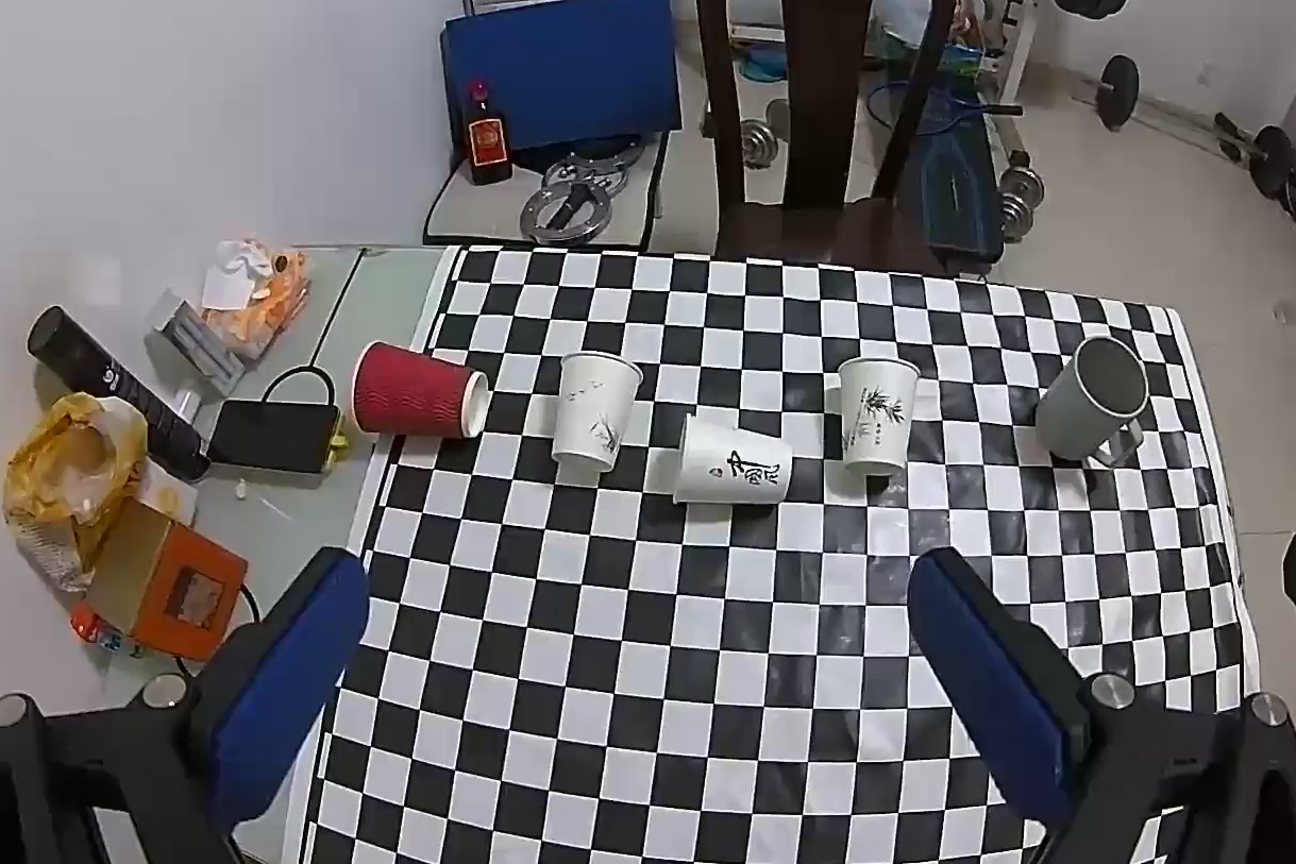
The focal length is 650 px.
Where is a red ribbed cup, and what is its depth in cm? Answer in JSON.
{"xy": [403, 390], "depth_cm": 54.4}
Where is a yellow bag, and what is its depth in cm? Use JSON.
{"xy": [107, 434], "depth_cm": 40.6}
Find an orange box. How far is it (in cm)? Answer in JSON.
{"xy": [166, 581], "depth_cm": 41.9}
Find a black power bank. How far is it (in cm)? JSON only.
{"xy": [285, 438], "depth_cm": 58.2}
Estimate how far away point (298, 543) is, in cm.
54.3
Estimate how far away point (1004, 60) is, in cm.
177.0
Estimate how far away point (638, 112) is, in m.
1.221
